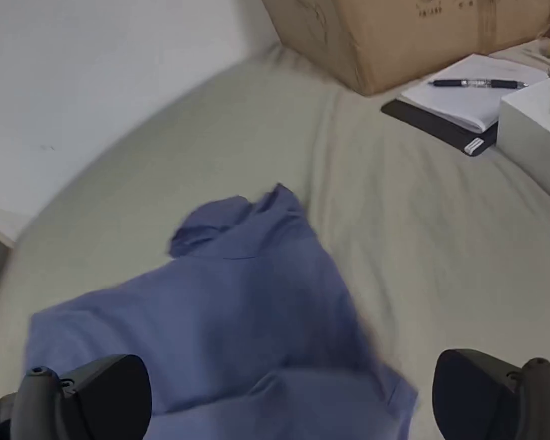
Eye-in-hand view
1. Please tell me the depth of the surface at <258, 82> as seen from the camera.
63.1 centimeters
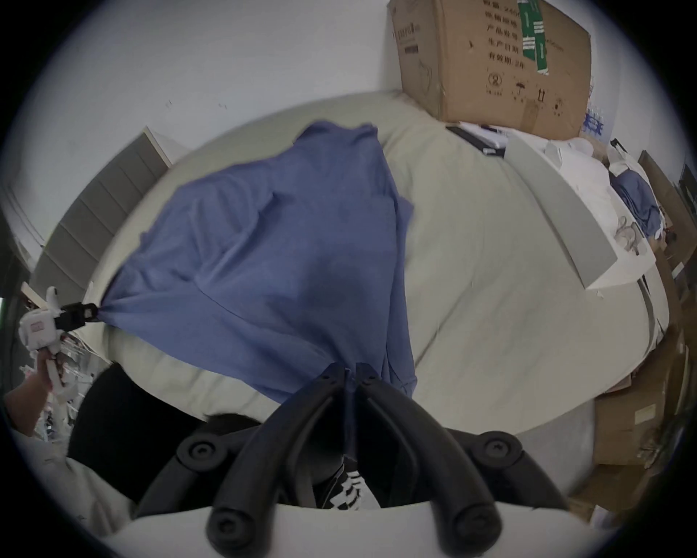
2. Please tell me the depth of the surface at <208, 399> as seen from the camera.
15.7 centimeters
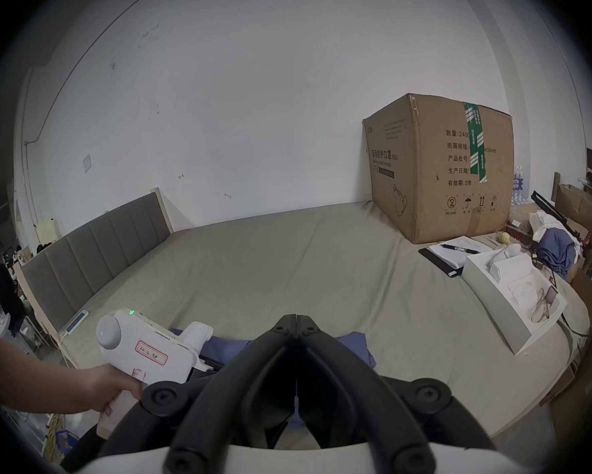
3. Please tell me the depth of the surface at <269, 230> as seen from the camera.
92.4 centimeters
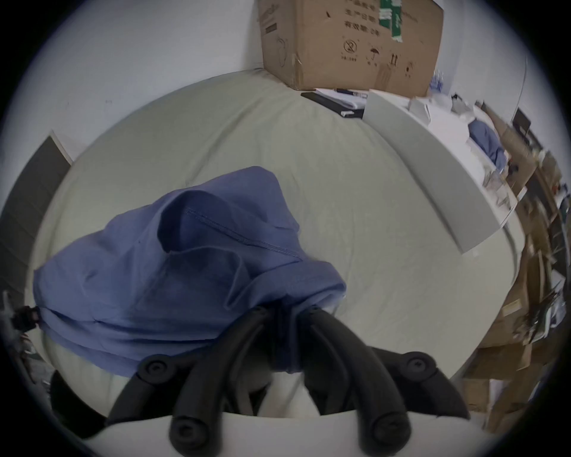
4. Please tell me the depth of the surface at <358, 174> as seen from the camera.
17.7 centimeters
